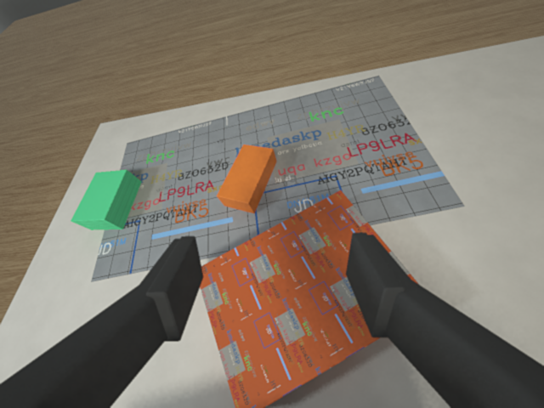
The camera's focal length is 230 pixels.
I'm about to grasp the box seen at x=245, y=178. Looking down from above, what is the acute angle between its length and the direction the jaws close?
About 69°.
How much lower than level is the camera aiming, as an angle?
About 59°.
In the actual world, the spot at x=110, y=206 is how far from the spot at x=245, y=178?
About 24.1 cm.
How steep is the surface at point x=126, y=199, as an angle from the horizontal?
About 90°.
